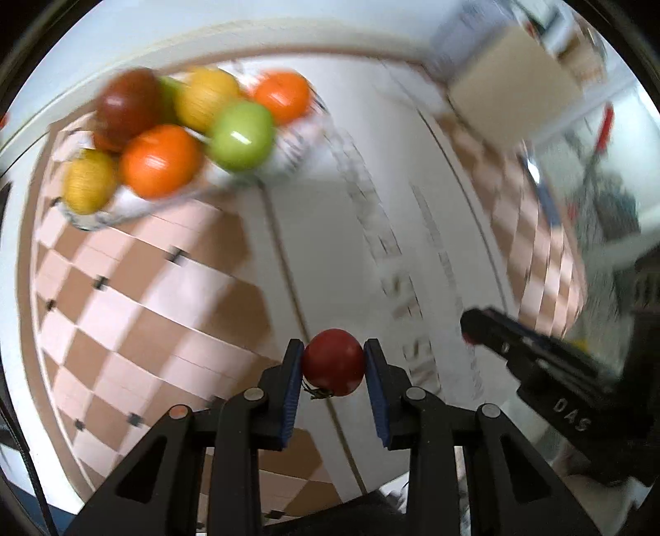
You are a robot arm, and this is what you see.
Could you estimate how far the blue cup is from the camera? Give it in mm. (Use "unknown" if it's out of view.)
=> unknown
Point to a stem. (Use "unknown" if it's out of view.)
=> (319, 393)
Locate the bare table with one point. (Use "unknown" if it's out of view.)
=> unknown
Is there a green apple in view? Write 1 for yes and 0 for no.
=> 1
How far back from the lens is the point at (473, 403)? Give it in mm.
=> About 221 mm.
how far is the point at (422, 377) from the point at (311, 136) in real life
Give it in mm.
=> About 250 mm apart.
